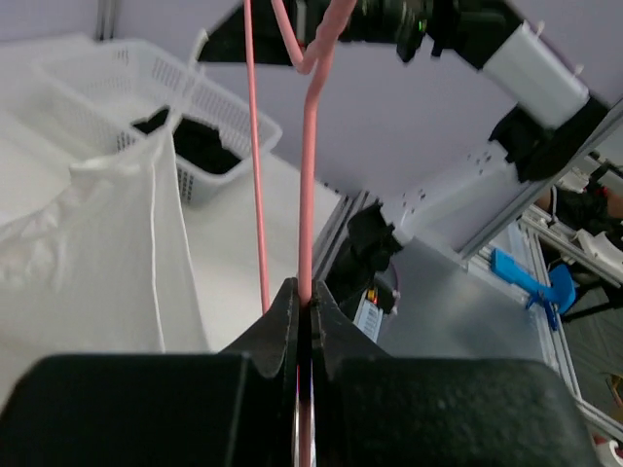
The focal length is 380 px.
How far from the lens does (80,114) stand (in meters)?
0.575

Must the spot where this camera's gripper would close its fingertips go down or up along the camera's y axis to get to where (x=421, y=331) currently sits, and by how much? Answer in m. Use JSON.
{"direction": "down", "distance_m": 0.154}

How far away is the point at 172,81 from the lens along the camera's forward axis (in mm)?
751

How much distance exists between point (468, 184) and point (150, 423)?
55.8 cm

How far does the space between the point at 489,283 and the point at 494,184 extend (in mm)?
482

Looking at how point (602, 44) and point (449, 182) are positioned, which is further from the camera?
point (602, 44)

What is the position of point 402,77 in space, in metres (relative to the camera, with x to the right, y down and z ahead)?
(0.183, -0.328, 0.774)

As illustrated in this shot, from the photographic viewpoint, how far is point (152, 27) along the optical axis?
0.877 m

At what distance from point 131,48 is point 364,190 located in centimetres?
57.8

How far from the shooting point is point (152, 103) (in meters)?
0.776

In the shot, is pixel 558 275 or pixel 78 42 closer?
pixel 78 42

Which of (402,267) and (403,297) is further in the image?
(402,267)

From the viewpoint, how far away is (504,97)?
742 millimetres

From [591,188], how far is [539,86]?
143.0 centimetres

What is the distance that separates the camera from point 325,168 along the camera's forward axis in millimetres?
933

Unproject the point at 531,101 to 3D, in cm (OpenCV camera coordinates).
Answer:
(25.6, -15.9, 44.1)

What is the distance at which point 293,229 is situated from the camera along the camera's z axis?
0.726m

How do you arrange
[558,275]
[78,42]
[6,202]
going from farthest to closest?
[558,275] → [78,42] → [6,202]

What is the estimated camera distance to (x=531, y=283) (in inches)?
39.73

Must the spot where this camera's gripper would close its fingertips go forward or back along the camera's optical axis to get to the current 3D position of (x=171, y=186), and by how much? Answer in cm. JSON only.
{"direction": "forward", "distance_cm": 14.4}

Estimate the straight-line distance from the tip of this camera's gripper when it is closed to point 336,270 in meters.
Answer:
0.510

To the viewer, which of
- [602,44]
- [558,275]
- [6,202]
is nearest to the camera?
[6,202]

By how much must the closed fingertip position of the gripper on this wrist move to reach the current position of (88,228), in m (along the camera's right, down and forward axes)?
(-0.175, -0.026, 0.147)

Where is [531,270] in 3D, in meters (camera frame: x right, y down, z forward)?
(0.635, 0.098, 1.091)

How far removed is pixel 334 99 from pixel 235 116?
0.229 meters

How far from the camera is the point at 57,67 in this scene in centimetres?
59.7

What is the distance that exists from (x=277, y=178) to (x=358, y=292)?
31.2 centimetres
